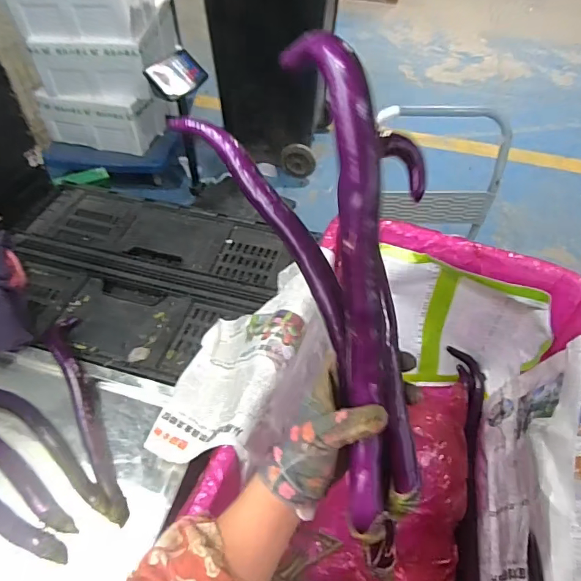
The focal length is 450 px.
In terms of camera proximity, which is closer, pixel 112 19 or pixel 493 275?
pixel 493 275

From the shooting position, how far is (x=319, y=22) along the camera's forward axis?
1.835 metres

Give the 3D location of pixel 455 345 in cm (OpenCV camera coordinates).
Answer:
(32.3, 10.8, 88.1)

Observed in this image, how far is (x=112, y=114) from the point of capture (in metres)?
1.883

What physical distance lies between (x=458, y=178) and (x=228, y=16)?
1.369m

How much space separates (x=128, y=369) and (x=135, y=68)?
1.531m

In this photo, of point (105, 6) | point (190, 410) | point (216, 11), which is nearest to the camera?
point (190, 410)

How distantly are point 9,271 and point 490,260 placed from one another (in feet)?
2.659

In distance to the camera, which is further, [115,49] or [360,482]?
[115,49]

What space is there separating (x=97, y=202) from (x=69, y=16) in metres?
1.169

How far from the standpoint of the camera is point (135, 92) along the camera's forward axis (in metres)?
1.861

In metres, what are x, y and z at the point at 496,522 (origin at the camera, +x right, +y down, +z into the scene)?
(0.312, 0.352, 0.684)

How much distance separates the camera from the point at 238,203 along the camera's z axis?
1937 mm

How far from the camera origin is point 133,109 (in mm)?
1891

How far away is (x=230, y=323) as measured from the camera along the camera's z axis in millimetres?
761

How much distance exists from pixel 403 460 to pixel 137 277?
61.6 cm

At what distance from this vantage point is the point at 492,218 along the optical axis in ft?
6.685

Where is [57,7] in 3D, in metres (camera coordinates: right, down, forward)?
(-0.853, -1.034, 1.649)

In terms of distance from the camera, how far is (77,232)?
902 mm

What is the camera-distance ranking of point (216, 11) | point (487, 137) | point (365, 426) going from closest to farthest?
1. point (365, 426)
2. point (216, 11)
3. point (487, 137)

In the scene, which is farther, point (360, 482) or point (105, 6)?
point (105, 6)

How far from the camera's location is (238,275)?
84.3 centimetres

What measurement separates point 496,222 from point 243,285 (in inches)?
63.51
